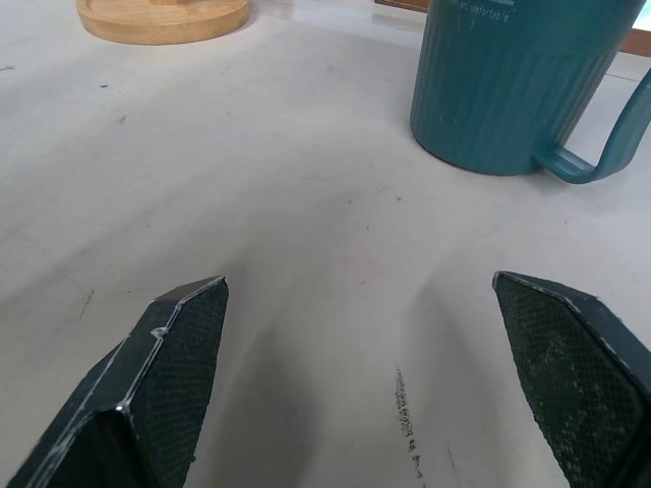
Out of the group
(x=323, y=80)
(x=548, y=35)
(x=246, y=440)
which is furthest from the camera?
(x=323, y=80)

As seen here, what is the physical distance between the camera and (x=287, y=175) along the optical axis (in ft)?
0.564

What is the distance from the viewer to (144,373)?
0.061 metres

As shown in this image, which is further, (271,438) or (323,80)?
(323,80)

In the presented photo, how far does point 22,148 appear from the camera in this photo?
6.97 inches

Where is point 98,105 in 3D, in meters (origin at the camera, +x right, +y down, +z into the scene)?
(-0.116, -0.072, 0.207)

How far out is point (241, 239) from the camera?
0.144m

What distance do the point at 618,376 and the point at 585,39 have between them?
12.5 centimetres

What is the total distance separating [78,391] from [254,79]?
21.0 cm

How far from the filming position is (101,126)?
19.2cm

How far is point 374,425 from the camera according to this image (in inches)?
3.98

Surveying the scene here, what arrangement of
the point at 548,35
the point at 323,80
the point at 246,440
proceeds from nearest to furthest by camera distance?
the point at 246,440 → the point at 548,35 → the point at 323,80

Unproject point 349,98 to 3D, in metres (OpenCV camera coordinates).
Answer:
(0.016, -0.081, 0.223)

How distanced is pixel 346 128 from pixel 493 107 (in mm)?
71

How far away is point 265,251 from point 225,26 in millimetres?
210

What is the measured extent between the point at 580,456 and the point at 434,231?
0.308 ft

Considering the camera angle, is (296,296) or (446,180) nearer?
(296,296)

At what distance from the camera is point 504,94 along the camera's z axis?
151mm

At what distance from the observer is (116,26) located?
0.255 metres

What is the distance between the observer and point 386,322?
12.2 cm

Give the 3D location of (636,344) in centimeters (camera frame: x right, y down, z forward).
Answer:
(5.1, 1.6, 6.4)

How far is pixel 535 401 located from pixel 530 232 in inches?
3.53
